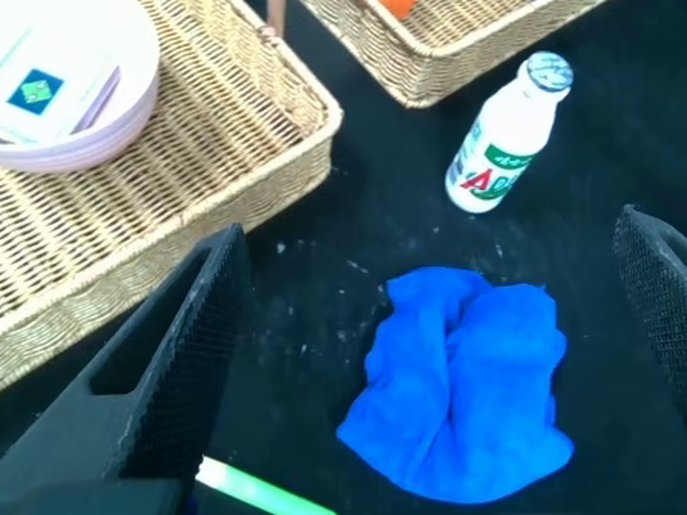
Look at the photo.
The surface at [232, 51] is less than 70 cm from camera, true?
Yes

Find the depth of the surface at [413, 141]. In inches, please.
17.3

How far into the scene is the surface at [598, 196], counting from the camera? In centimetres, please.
43.9

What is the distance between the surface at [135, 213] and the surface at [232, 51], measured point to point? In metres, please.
0.163

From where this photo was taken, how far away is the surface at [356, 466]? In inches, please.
12.7

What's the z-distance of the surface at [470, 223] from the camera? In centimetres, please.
41.0

